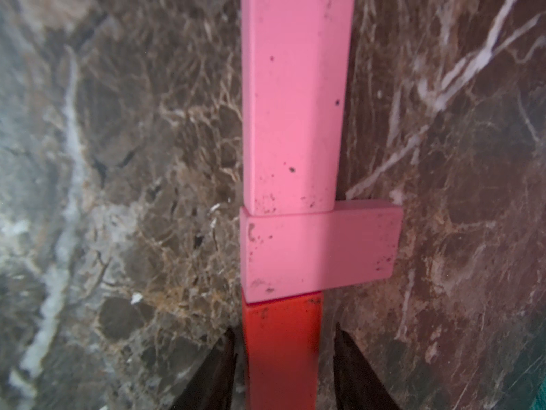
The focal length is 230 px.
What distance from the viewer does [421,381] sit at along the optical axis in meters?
0.147

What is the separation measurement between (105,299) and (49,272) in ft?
0.057

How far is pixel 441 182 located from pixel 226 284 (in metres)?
0.108

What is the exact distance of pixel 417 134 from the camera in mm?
97

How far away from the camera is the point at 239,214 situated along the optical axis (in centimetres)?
8.5

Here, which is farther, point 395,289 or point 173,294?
point 395,289

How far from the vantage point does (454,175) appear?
109mm

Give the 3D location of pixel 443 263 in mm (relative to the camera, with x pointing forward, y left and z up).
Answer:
(123, -95, -30)

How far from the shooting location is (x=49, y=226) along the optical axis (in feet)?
0.229

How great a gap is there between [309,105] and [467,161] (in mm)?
94

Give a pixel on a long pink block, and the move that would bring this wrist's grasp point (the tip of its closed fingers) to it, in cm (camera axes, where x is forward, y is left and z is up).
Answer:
(294,106), offset (-2.7, -0.2, 7.9)

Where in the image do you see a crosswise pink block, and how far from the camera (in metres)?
(319, 248), 0.082 metres

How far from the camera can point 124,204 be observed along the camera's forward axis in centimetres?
7.4

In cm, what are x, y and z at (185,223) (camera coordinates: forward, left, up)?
(8.0, 3.0, -0.6)

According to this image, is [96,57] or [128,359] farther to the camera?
[128,359]

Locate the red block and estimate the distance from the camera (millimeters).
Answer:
(282, 347), 88 millimeters

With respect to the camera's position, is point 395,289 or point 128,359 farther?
point 395,289

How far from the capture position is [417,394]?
0.150 m

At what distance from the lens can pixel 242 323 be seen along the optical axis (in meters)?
0.090

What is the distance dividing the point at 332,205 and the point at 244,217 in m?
0.030
